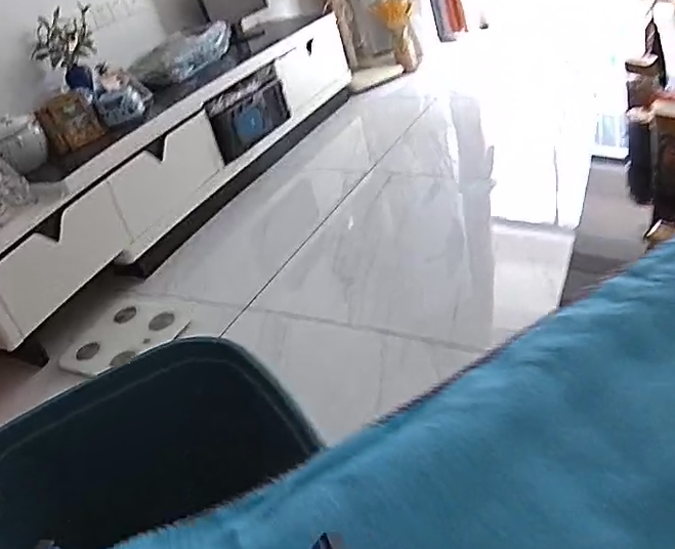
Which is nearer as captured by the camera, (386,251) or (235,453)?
(235,453)

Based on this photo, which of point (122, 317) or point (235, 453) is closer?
point (235, 453)

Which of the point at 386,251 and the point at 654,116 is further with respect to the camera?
the point at 386,251

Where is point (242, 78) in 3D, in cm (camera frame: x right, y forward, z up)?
(-30.2, 213.4, 69.6)

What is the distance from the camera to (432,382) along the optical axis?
1.263 m

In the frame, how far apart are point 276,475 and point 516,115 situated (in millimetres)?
2345

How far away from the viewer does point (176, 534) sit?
195 millimetres

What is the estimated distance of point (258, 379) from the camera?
336mm

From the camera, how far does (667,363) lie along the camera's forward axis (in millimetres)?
216

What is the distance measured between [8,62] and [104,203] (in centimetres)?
59.5

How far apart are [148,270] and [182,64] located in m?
0.808

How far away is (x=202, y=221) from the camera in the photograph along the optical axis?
6.677ft

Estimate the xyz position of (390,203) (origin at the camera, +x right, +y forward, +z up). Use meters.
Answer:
(0.168, 1.946, 0.221)

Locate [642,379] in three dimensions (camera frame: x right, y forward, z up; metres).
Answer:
(0.114, 0.211, -0.032)

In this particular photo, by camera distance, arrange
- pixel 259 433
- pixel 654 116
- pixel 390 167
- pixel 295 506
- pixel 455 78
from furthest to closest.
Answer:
1. pixel 455 78
2. pixel 390 167
3. pixel 654 116
4. pixel 259 433
5. pixel 295 506

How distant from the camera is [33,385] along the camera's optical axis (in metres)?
1.472

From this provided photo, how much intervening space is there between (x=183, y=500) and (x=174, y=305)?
1323mm

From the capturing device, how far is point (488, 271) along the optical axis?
1567 mm

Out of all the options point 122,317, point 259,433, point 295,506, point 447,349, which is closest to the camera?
point 295,506

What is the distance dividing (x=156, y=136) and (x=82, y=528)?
160.7 cm

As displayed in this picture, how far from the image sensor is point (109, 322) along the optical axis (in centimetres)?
164.6

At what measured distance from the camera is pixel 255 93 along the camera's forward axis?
2.180m

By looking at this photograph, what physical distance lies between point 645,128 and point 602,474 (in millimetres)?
966
